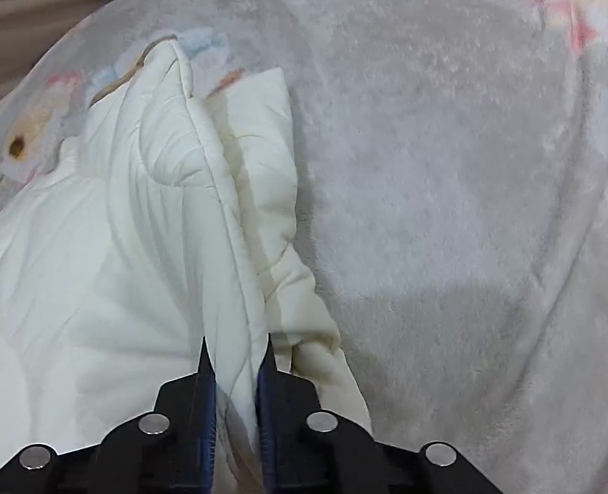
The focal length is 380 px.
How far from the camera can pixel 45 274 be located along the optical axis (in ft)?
0.567

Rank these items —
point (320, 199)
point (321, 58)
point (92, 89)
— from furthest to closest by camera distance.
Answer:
1. point (92, 89)
2. point (321, 58)
3. point (320, 199)

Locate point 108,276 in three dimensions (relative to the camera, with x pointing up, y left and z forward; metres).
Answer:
(-0.013, 0.090, 0.162)

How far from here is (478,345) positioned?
0.152 m

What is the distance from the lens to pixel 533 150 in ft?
0.591

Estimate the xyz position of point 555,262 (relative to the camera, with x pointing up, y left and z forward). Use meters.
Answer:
(-0.007, -0.119, 0.152)

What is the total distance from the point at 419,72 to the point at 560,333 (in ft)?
0.593

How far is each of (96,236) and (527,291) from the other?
207 millimetres

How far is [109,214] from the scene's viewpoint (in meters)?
0.173

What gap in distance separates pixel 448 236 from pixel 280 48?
0.682 feet

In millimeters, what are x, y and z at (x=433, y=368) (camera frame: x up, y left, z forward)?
(-52, -58, 157)

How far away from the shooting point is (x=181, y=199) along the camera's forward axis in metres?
0.134

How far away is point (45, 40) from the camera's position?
0.440 meters

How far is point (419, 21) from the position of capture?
0.833 feet

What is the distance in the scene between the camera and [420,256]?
0.598 feet

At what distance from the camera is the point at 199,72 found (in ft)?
1.037

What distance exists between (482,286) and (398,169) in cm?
8.0

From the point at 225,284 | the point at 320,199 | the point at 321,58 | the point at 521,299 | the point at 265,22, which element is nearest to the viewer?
the point at 225,284

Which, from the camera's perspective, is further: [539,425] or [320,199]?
[320,199]

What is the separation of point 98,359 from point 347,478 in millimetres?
134

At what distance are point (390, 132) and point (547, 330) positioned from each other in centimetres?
14.1

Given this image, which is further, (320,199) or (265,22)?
(265,22)

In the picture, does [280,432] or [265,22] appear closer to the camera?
[280,432]
